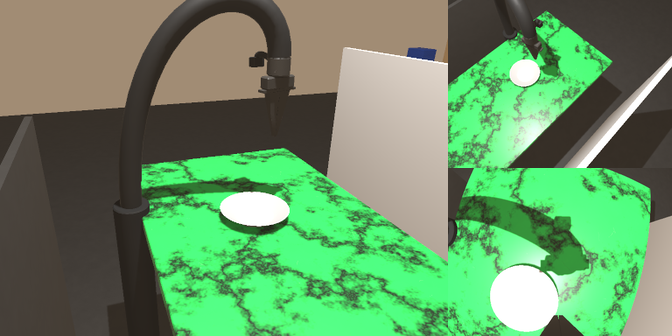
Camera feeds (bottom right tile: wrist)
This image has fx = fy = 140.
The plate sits 0.200 metres from the gripper's fingertips.
